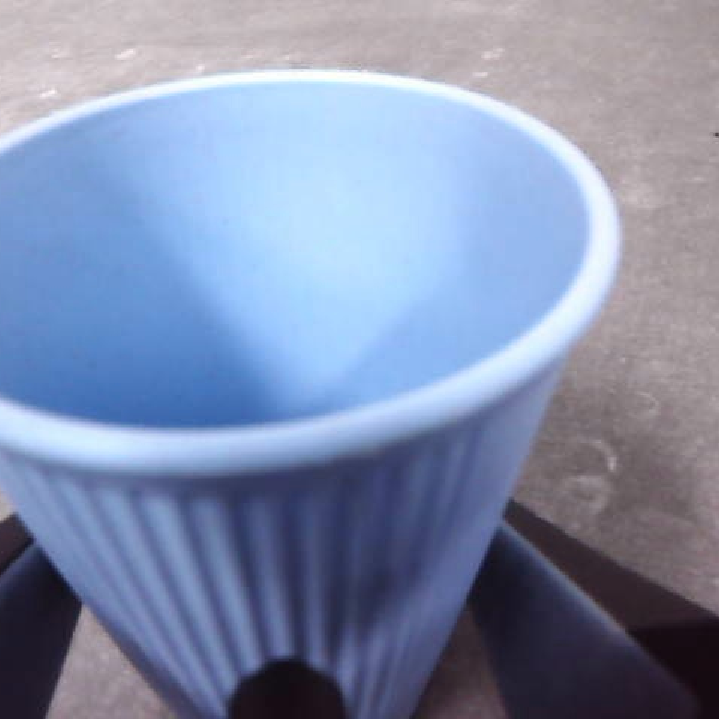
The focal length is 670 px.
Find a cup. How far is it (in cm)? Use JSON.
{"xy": [246, 325], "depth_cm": 12.5}
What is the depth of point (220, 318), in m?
0.123
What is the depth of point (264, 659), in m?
0.078
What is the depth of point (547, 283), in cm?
7.6
